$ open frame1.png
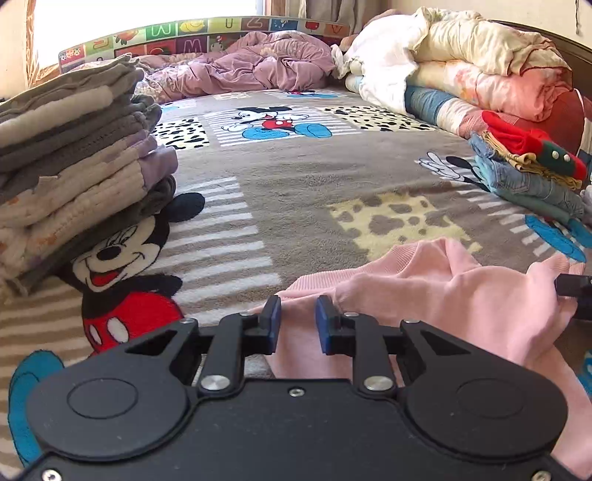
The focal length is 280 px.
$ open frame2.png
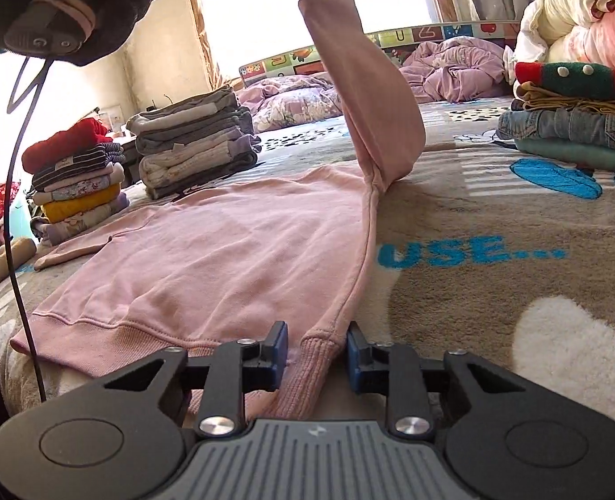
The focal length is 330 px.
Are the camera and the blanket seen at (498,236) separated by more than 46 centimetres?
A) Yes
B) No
B)
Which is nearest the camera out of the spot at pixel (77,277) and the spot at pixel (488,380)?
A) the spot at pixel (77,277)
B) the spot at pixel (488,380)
B)
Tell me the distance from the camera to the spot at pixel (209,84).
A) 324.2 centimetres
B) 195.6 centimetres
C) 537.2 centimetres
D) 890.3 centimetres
B)
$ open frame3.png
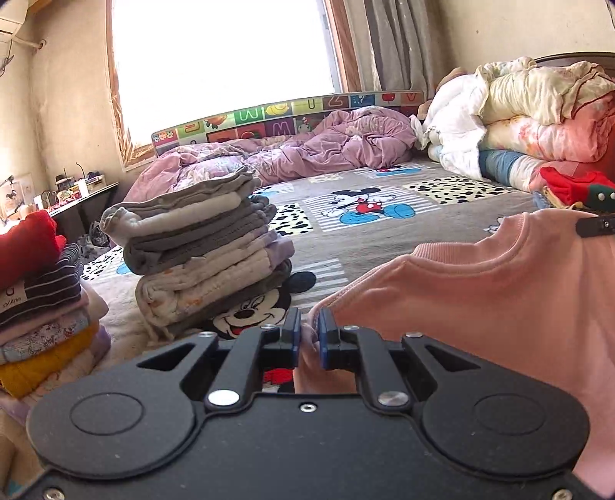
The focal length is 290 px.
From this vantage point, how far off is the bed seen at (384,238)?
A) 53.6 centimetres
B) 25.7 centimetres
A)
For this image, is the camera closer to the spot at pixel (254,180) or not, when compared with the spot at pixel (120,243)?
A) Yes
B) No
B)
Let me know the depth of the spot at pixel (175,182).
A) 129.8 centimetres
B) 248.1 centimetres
A)
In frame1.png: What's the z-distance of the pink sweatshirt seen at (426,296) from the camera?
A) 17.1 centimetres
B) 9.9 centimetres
A)
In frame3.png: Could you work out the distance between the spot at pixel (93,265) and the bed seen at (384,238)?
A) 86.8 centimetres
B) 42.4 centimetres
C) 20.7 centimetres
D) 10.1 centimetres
A)
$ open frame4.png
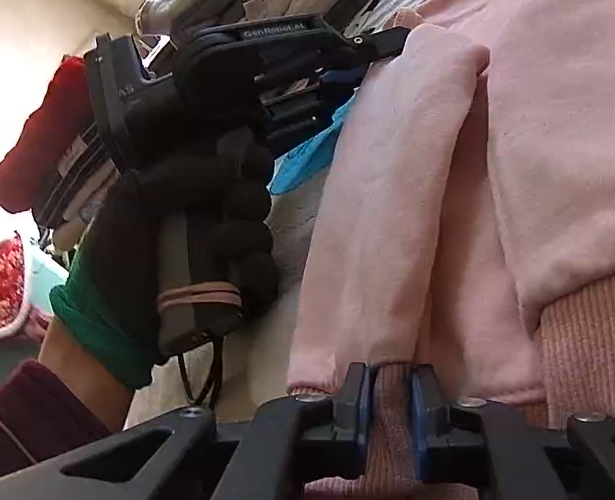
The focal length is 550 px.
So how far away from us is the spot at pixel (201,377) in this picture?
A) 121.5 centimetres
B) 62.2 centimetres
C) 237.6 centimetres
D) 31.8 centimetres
D)
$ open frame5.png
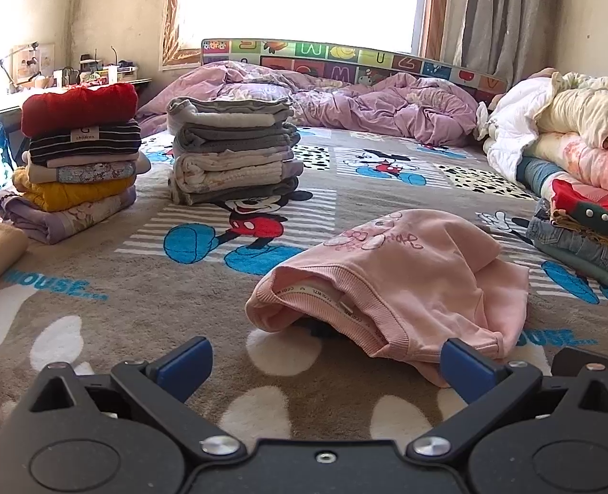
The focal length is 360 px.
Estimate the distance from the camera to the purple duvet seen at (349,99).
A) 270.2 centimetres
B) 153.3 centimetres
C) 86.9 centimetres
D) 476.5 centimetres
B)
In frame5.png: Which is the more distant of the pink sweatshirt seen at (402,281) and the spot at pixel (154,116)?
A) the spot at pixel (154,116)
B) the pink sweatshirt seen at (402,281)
A)
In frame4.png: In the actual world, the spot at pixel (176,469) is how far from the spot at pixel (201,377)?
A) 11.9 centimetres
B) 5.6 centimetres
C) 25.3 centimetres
C)
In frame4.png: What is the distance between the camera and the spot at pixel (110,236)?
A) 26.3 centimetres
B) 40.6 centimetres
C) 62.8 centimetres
A)
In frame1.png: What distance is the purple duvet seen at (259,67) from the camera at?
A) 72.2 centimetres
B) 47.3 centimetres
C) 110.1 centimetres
C)
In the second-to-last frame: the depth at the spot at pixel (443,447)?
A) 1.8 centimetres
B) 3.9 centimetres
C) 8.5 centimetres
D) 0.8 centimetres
C)
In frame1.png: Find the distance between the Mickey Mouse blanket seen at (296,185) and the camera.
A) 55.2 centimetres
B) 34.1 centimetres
B)
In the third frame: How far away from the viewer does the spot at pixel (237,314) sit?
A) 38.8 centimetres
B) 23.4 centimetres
A)
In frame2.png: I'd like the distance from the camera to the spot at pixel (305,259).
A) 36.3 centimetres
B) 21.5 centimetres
B)
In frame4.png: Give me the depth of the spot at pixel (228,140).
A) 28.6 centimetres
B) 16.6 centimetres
A)
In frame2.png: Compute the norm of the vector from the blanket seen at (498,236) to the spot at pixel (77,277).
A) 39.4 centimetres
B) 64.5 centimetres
A)
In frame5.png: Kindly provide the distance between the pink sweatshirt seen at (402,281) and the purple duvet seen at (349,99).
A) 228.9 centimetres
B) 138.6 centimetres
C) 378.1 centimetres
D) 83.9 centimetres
B)
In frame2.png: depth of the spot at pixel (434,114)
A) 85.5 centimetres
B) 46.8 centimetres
A)
